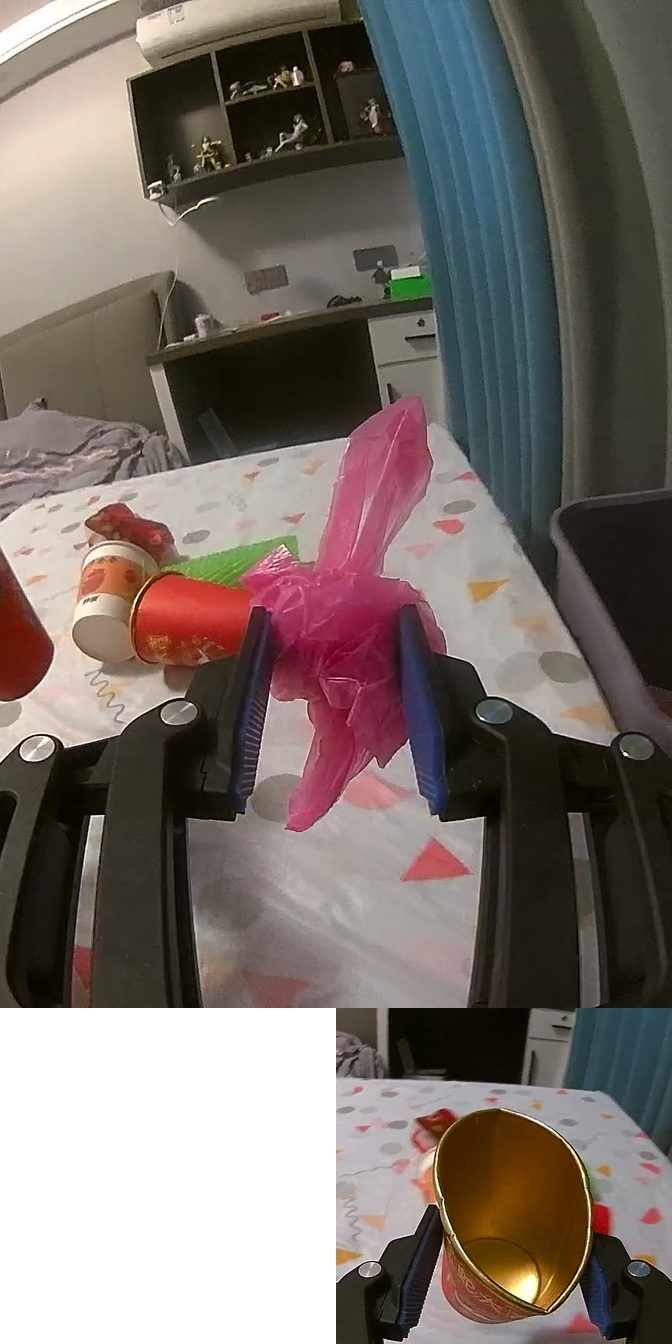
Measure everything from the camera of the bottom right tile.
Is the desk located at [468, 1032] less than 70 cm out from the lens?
No
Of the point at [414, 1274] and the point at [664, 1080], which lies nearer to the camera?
The point at [414, 1274]
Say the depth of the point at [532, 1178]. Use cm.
12.7 cm
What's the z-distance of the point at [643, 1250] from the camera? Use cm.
28.6 cm
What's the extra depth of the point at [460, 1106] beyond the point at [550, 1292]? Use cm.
40.8 cm
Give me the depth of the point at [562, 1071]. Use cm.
137.2 cm
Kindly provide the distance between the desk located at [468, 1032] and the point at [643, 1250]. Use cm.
139.8 cm
